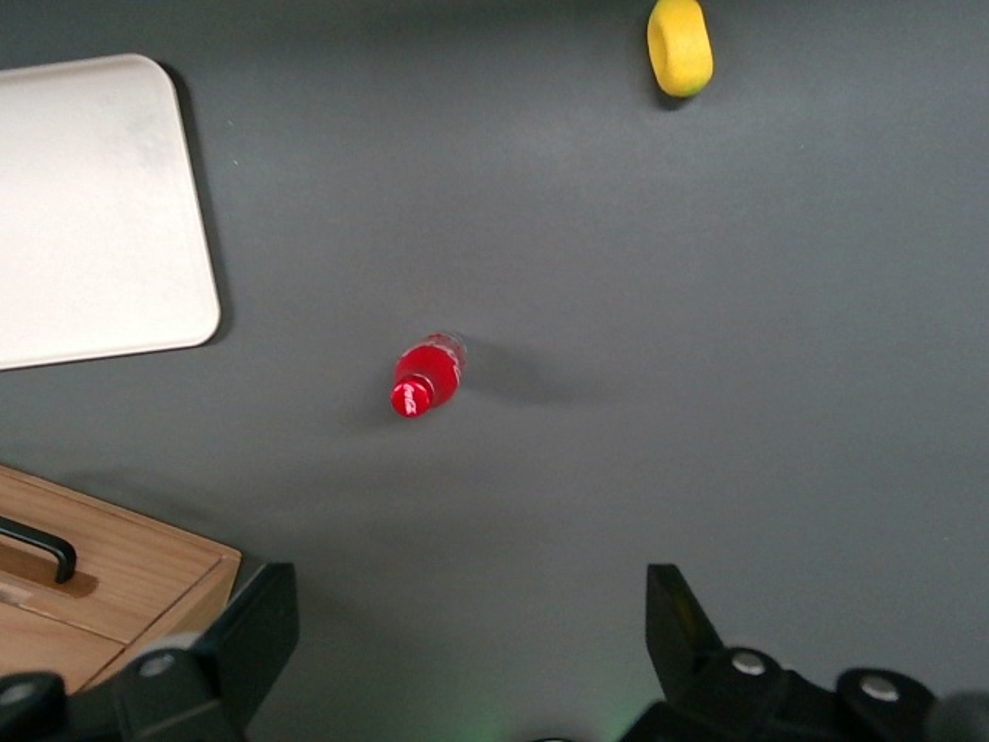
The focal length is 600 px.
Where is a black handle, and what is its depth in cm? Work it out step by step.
Pixel: (42, 540)
Opposite edges: (13, 519), (75, 572)
Apparent size = sqrt((75 - 13)^2 + (572 - 519)^2) = 82 px
True size: about 7.2 cm
Distance = focal length * true size / apparent size = 600 * 7.2 / 82 = 52.7 cm
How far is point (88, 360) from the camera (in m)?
0.590
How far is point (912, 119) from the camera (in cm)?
53.7
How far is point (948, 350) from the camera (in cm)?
57.8
